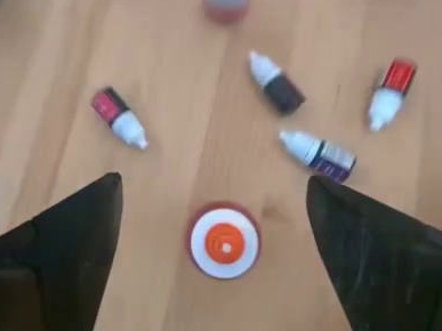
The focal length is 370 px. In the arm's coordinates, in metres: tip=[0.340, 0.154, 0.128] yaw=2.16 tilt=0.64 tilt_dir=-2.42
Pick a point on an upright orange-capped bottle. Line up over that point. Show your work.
Upright orange-capped bottle: at (223, 243)
Spot straight below the gripper: (221, 209)
Error right in the picture ≈ 0.001 m
Error up in the picture ≈ -0.021 m
Picture right, in the arm's axes = (cos(yaw), sin(yaw)) = (cos(2.16), sin(2.16)) = (-0.556, 0.831)
Picture up, in the arm's axes = (-sin(yaw), cos(yaw)) = (-0.831, -0.556)
Move = error right * picture right + error up * picture up = 0.001 * (-0.556, 0.831) + (-0.021) * (-0.831, -0.556) = (0.017, 0.013) m
New position = tip + move = (0.340, 0.154) + (0.017, 0.013) = (0.357, 0.167) m
Length of the move = sqrt(0.017^2 + 0.013^2) = 0.021 m
Lined up before the move (within 0.02 m)? 0.021 >= 0.02, so no
